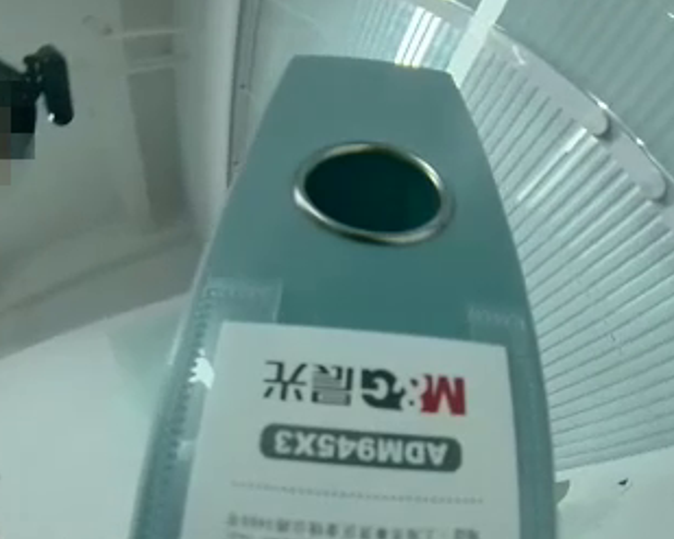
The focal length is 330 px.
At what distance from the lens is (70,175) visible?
1.973m

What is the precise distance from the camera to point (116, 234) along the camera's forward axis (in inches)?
97.79

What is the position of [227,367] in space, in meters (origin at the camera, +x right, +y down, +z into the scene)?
(-0.022, 0.019, 0.063)

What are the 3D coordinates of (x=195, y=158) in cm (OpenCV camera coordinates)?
(-83.8, -70.9, 197.2)

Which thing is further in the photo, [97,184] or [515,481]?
[97,184]

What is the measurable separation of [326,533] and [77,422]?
237.9cm

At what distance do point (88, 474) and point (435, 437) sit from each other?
2269 millimetres

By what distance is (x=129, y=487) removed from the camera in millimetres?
1374

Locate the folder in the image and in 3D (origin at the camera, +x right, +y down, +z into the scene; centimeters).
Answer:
[360, 393], at (0.5, 2.4, 6.1)

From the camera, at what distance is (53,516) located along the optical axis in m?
1.165

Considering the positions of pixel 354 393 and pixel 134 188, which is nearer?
pixel 354 393

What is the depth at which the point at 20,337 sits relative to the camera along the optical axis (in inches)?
74.14

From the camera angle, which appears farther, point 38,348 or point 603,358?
point 38,348

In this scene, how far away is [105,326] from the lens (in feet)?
6.684

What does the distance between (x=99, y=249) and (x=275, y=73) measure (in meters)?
2.250

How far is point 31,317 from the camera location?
2.003 meters

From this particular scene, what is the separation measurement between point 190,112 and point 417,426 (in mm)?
2163

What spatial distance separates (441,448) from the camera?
5.7cm
